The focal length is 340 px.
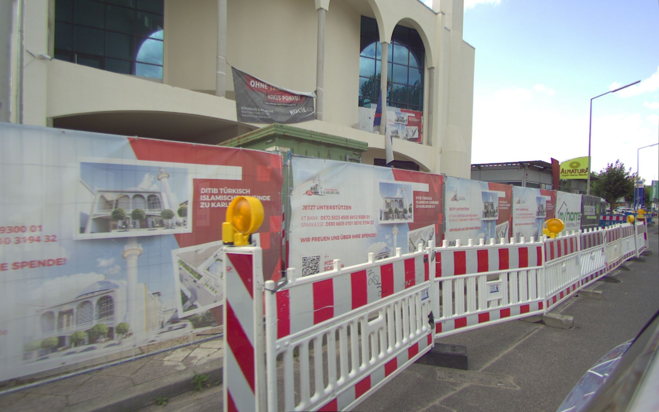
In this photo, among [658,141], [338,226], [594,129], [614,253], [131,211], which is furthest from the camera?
[658,141]

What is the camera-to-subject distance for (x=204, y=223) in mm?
3246

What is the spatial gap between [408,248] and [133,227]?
3876mm

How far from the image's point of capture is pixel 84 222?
2655 millimetres

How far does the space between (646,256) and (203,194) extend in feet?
45.2

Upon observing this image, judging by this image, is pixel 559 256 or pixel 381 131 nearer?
pixel 559 256

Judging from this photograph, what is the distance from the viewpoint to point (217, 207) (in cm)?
334

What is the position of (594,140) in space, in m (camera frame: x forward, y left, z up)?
(21.91, -17.31, 3.80)

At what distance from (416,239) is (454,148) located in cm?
1700

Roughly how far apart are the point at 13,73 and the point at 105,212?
222 cm

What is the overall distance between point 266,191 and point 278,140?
251cm

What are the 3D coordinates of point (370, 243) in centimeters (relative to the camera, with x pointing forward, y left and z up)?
(474, -63, -55)

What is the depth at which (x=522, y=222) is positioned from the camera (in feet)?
29.0

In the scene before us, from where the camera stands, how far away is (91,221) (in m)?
2.67

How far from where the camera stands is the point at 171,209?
10.0 ft

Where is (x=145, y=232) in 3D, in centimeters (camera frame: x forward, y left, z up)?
(289, 152, -25)

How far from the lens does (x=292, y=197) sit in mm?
3849

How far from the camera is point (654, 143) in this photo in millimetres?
39114

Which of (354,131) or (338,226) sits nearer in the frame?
(338,226)

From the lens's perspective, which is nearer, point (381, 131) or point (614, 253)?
point (614, 253)

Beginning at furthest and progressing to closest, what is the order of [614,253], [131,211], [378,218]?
[614,253]
[378,218]
[131,211]

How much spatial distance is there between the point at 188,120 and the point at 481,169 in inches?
1091

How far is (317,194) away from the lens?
13.6ft
